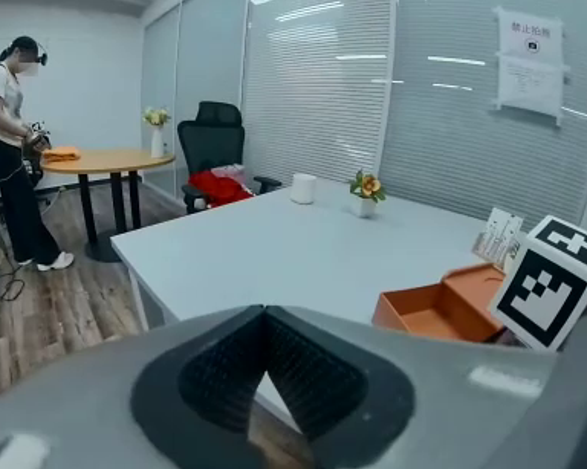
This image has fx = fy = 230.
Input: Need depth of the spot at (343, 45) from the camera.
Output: Roughly 1.01 m.
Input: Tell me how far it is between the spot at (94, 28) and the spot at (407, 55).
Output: Roughly 3.64 m.
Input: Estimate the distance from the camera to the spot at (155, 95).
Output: Roughly 2.16 m.
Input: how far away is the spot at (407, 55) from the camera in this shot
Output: Roughly 0.88 m.
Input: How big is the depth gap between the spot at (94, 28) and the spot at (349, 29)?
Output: Roughly 0.59 m.
